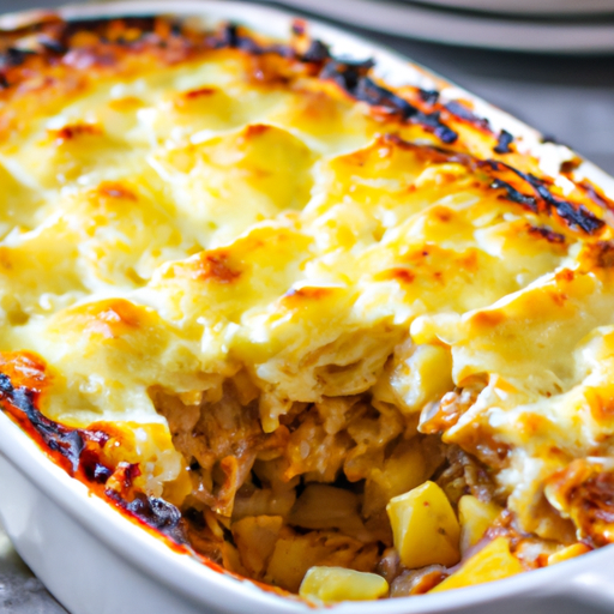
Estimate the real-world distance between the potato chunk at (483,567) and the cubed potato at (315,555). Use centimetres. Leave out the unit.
6.0
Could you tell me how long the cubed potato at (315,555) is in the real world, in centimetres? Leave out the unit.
3.1
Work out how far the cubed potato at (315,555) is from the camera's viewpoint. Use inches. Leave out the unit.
15.2
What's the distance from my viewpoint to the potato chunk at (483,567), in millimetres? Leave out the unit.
344
